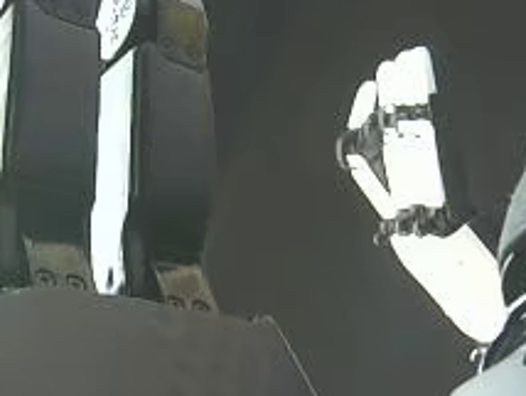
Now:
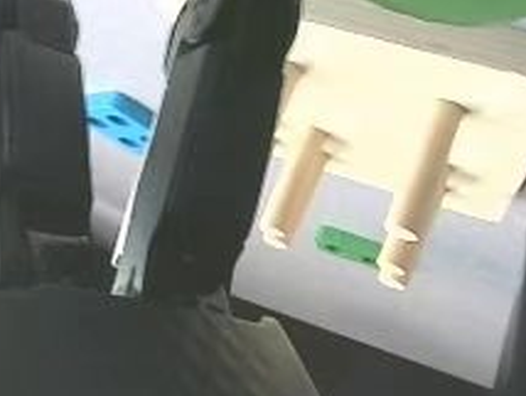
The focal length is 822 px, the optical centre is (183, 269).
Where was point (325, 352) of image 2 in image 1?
out of view
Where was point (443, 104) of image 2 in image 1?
out of view
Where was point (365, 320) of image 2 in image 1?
out of view
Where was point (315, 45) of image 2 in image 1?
out of view
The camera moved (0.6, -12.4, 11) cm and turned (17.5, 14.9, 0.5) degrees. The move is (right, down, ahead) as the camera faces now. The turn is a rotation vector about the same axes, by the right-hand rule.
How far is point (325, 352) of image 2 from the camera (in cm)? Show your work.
In image 1: out of view, so can't triangulate
Depth by eye ≈ 89.1 cm
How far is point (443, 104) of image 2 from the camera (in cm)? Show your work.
In image 1: out of view, so can't triangulate
Depth by eye ≈ 22.1 cm
